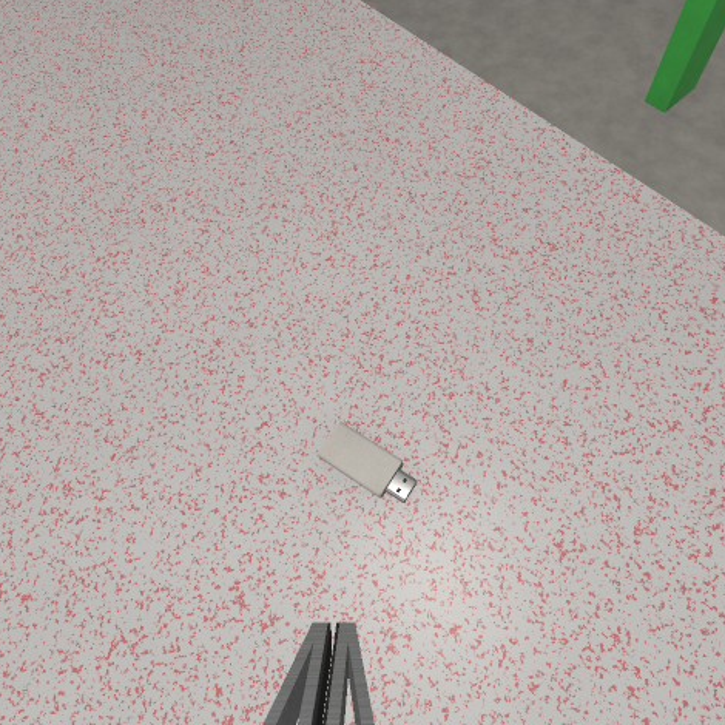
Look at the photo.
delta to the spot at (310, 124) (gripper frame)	23 millimeters to the left, 135 millimeters up, 163 millimeters forward
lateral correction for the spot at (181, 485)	57 millimeters to the left
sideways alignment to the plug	4 millimeters to the right
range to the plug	166 millimeters
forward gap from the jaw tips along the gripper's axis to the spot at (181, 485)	73 millimeters
